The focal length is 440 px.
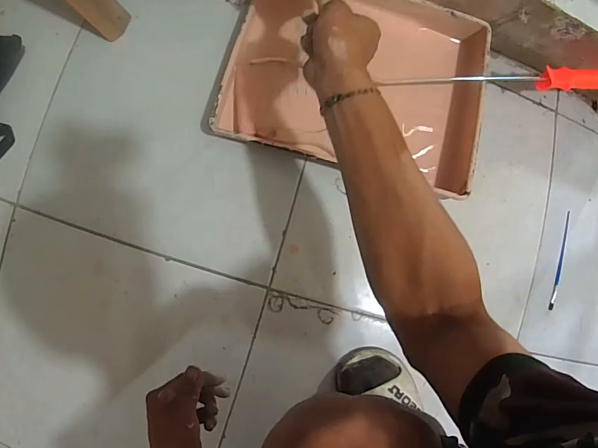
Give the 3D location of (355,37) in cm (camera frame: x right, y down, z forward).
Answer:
(5.2, -16.1, 35.3)

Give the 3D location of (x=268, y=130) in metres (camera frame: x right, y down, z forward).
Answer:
(-0.040, -0.123, 0.567)

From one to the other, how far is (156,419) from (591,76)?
2.442 ft

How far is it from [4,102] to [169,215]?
34.9 centimetres

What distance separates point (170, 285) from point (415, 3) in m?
0.537

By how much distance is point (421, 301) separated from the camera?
32.4 cm

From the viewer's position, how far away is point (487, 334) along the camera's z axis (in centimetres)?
26.7

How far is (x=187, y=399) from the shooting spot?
1.293 ft

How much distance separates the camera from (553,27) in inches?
19.90

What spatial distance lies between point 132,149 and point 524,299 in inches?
25.41

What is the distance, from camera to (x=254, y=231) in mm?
590

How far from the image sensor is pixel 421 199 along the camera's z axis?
0.328 metres

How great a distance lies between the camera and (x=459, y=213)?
61.4 centimetres

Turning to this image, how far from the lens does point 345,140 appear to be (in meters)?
0.350

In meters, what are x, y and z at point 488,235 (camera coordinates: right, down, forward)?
(0.290, 0.020, 0.619)

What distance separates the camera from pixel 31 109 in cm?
57.1

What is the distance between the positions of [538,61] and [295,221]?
19.58 inches

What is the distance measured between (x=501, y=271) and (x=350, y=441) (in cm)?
48.6
